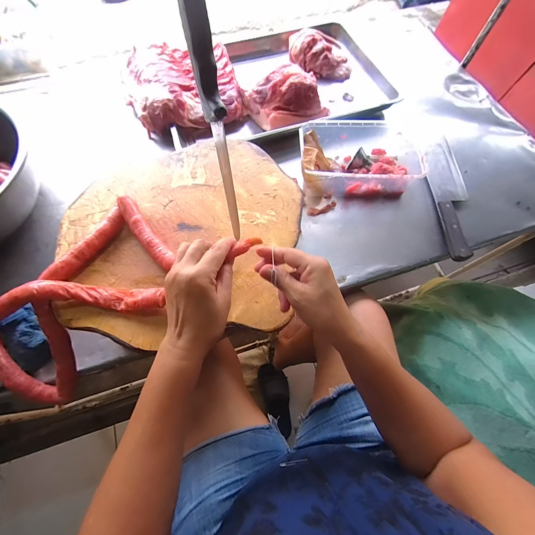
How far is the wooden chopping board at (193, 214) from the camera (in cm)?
43.2
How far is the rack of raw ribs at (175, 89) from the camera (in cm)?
65.5
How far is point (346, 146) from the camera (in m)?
0.535
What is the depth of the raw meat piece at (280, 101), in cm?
63.4
